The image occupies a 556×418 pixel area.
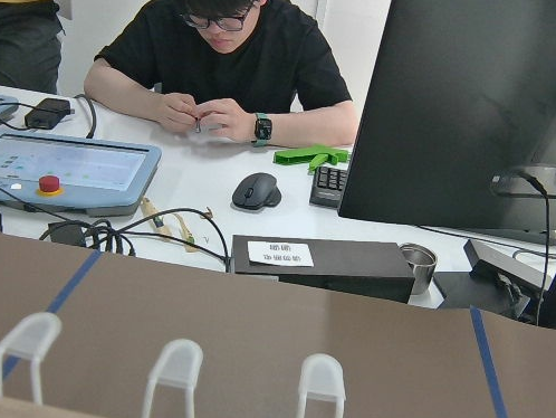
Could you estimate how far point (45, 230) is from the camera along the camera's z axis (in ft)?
2.457

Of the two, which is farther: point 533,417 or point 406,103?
point 406,103

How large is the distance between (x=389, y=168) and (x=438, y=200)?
0.264ft

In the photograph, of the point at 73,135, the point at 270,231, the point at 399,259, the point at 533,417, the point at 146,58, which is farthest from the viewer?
the point at 146,58

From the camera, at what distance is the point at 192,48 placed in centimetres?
117.0

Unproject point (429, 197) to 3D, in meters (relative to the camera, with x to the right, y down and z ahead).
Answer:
(0.178, -0.014, 0.603)

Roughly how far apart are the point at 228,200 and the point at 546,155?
0.497m

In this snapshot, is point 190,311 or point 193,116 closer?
point 190,311

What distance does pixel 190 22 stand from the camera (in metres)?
1.043

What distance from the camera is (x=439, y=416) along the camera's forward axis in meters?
0.417

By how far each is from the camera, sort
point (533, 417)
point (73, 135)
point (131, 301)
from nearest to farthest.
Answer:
point (533, 417), point (131, 301), point (73, 135)

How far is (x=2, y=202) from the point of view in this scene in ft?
2.545

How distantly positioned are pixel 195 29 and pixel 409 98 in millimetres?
752

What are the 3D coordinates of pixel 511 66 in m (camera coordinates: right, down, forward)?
(0.240, -0.146, 0.522)

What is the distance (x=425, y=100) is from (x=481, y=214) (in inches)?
7.06

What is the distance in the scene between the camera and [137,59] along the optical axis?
1186 mm

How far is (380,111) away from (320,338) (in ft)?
0.783

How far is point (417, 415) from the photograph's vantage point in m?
0.416

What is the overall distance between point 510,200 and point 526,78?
15.6 cm

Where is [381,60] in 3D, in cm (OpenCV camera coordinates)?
(10.2, -14.7, 50.8)

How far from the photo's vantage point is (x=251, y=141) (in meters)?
1.090

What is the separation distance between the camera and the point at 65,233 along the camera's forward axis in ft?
2.390

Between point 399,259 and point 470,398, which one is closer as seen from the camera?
point 470,398
